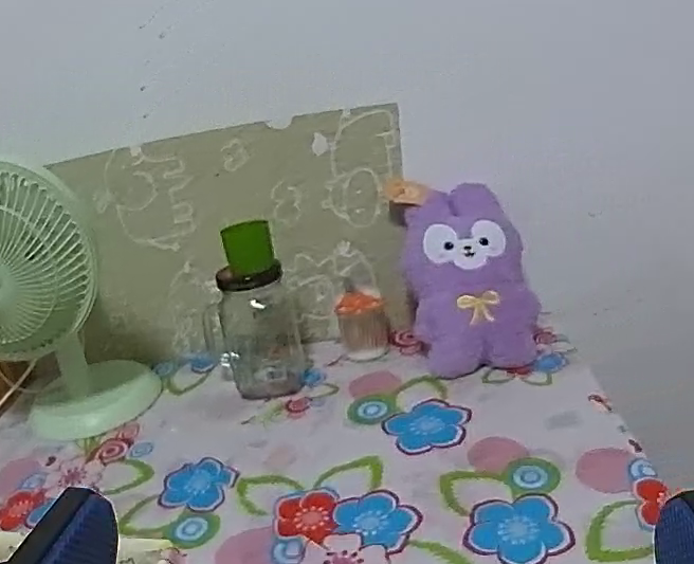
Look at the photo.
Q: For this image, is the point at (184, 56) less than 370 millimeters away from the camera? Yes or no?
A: no
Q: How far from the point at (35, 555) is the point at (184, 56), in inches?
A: Estimated: 28.4 inches.
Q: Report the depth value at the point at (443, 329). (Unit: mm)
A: It's roughly 679 millimeters from the lens.
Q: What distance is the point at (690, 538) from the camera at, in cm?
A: 9.3 centimeters or so.
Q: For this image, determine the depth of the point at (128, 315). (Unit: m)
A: The point at (128, 315) sits about 0.827 meters away.
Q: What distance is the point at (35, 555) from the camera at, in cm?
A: 8.8 centimeters or so.
